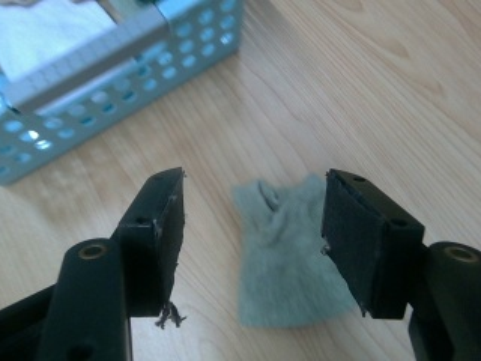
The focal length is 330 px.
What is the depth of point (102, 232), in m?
0.207
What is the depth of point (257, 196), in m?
0.190
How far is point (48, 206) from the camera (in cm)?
21.2
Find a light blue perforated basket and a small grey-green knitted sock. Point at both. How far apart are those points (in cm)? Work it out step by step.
Light blue perforated basket: at (3, 134), depth ≈ 17.1 cm
Small grey-green knitted sock: at (293, 294), depth ≈ 18.8 cm
Gap in the image plane ≈ 18.0 cm
Depth gap = 18.8 − 17.1 = 1.7 cm
Distance = √(gap in the image plane² + depth gap²) = √(18.0² + 1.7²) = 18.1 cm
